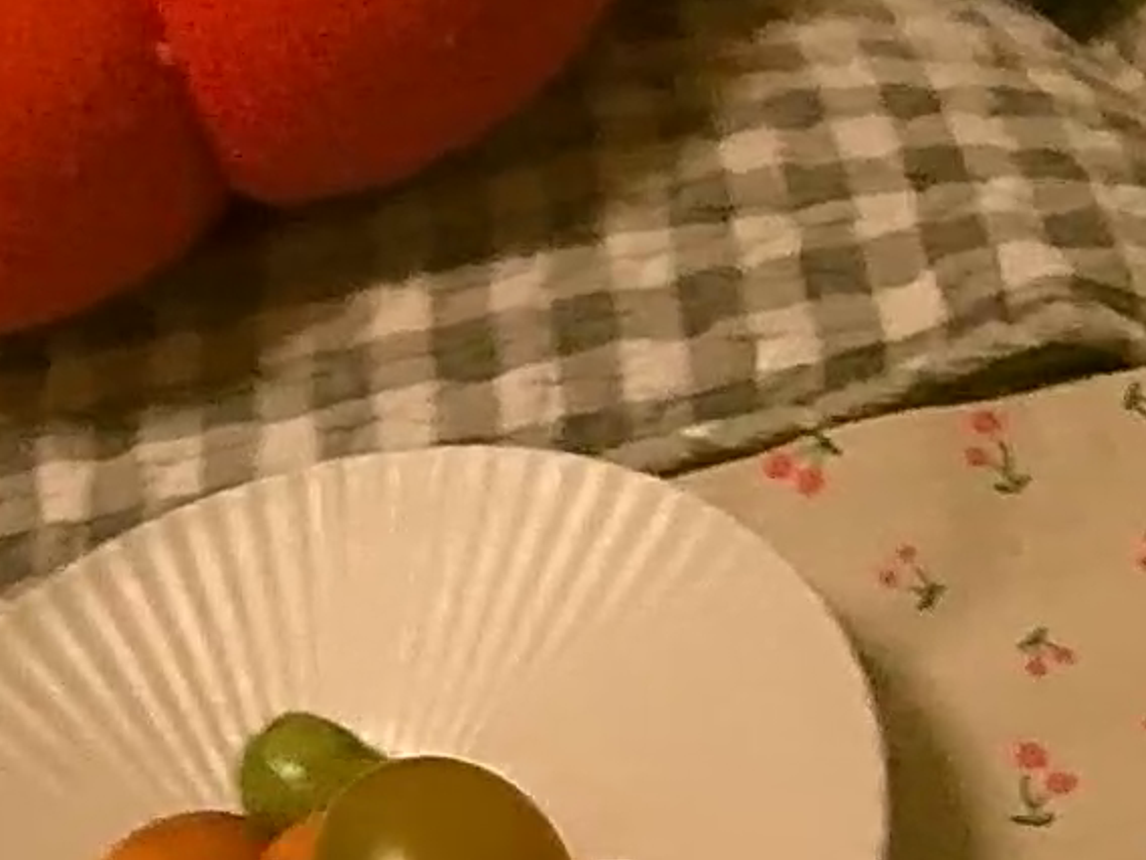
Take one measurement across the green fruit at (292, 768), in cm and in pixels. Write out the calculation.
Real size ≈ 2.4 cm
Endpoints: (245, 809), (340, 728)
Apparent size = sqrt((340 - 245)^2 + (809 - 728)^2) = 125 px
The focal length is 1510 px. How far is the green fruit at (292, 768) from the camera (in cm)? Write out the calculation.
Distance from the camera = focal length * real size / apparent size = 1510 * 2.4 / 125 = 29.0 cm
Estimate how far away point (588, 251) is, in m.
0.369
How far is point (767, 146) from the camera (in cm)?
37.7
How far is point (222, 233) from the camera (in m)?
0.409
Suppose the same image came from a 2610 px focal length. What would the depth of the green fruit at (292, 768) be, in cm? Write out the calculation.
Distance from the camera = focal length * real size / apparent size = 2610 * 2.4 / 125 = 50.1 cm
